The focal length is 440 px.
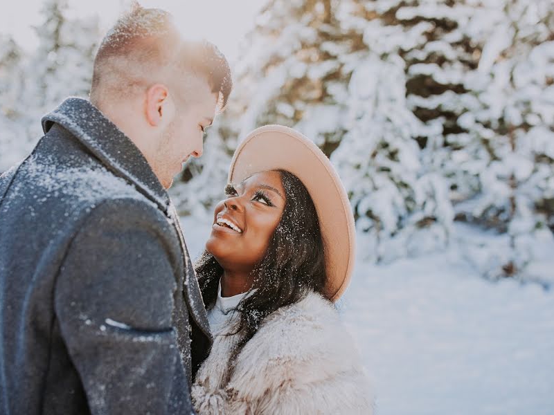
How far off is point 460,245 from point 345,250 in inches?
203

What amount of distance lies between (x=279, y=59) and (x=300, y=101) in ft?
2.44

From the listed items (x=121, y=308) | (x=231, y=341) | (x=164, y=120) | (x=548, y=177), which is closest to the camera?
(x=121, y=308)

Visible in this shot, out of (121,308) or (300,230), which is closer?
(121,308)

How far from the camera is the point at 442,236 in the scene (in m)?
6.65

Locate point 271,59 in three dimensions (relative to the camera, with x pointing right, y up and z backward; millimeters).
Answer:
(-85, 2392, -7042)

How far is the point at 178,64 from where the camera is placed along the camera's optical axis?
1359 mm

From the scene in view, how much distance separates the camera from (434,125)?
22.0 feet

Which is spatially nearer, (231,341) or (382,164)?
(231,341)

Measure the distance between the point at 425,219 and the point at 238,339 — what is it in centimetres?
573

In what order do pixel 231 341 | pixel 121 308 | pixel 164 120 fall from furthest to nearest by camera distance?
pixel 231 341 → pixel 164 120 → pixel 121 308

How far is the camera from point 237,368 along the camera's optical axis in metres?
1.71

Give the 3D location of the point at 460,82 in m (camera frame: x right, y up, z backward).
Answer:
(2.71, 1.85, -6.48)

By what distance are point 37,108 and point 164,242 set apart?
32.8ft

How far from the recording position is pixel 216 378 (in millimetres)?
1755

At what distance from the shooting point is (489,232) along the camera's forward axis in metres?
7.69

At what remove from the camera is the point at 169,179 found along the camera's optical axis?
1433mm

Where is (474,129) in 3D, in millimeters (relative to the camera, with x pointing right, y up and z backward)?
(2822, 1113, -6265)

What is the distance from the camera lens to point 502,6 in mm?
5767

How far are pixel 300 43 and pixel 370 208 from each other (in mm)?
2806

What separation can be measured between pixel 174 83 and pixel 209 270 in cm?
141

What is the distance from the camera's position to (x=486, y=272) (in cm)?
634

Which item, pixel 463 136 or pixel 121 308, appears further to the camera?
pixel 463 136
